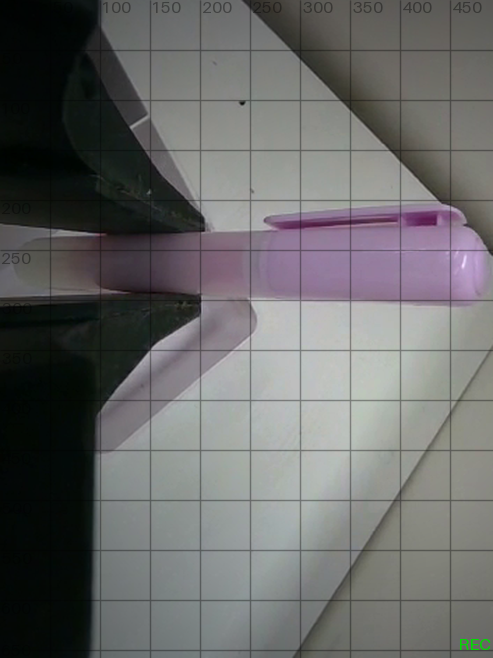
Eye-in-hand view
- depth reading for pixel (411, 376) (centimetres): 36.1
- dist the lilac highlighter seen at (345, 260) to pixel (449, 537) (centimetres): 27.0
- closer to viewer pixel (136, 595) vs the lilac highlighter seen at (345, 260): lilac highlighter seen at (345, 260)
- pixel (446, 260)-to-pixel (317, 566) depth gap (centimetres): 26.3
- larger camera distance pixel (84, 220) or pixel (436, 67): pixel (436, 67)
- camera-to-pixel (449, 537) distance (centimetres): 30.8
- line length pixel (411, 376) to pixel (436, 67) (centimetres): 19.0
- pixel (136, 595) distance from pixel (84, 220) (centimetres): 26.6
